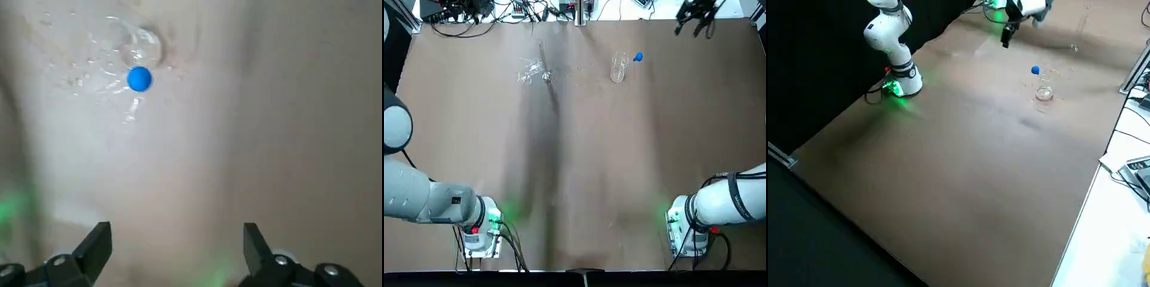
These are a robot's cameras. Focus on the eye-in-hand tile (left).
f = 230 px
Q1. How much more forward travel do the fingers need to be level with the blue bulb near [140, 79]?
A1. roughly 20.7 centimetres

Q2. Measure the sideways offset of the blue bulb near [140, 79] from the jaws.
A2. left: 6.9 centimetres

